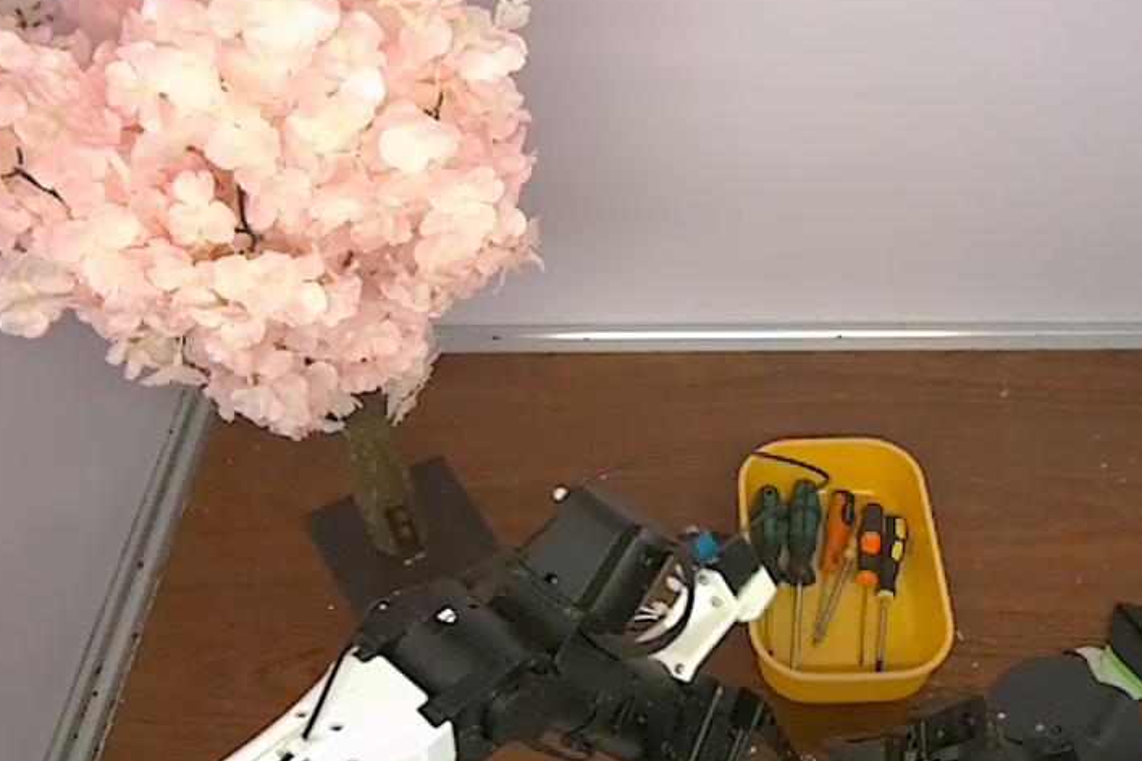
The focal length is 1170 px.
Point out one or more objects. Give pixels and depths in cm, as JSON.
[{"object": "black yellow grip screwdriver", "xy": [895, 530], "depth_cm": 104.1}, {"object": "pink artificial blossom tree", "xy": [244, 128], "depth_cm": 59.1}]
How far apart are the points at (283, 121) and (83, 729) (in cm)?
65.4
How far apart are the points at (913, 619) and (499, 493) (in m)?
0.400
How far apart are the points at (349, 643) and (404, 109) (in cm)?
27.0
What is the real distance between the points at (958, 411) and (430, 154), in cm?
72.5
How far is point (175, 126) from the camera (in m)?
0.578
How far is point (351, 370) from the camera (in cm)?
80.8
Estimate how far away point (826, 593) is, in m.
1.026
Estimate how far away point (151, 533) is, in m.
1.139
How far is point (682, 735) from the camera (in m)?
0.649
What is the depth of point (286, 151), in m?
0.598
